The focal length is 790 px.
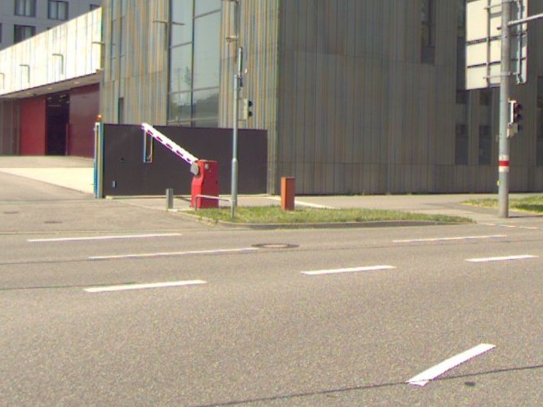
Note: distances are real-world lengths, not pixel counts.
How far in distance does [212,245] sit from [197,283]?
3.72 meters

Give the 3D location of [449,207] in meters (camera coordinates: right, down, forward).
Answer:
(5.07, 0.09, 22.68)

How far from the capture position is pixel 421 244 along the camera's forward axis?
13.2 metres

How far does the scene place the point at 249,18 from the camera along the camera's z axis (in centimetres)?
2793

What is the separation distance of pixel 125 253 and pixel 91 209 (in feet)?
24.7

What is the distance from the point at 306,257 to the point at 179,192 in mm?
13429

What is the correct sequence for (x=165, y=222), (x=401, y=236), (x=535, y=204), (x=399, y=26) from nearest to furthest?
(x=401, y=236), (x=165, y=222), (x=535, y=204), (x=399, y=26)

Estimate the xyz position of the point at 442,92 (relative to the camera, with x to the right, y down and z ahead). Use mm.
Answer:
(6702, -4185, 30842)

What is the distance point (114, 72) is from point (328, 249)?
95.8ft

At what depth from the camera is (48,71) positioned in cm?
4962

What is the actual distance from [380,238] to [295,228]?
241 centimetres

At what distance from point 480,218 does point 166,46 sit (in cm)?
1904

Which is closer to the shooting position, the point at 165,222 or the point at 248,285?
the point at 248,285

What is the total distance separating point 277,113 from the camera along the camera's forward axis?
2684 centimetres

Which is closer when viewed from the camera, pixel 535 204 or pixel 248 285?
pixel 248 285

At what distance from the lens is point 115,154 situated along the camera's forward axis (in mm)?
24367

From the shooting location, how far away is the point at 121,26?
1509 inches

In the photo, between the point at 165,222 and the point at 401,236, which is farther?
the point at 165,222

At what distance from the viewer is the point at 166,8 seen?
1342 inches

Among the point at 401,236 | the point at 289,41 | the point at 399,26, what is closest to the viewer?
the point at 401,236

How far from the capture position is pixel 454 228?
655 inches

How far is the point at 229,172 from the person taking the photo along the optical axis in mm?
21566

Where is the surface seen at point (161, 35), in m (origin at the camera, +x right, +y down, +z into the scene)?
(-4.87, -7.09, 34.39)
